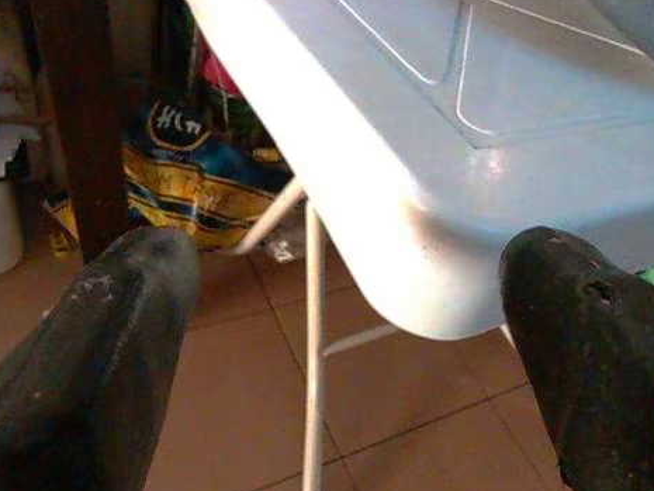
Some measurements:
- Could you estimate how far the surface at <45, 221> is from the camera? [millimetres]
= 976
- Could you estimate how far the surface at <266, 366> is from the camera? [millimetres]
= 887
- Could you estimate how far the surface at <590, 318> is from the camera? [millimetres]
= 75
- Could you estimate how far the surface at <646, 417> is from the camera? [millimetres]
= 64
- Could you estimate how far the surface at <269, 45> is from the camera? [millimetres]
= 206
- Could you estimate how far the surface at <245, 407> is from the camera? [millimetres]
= 843
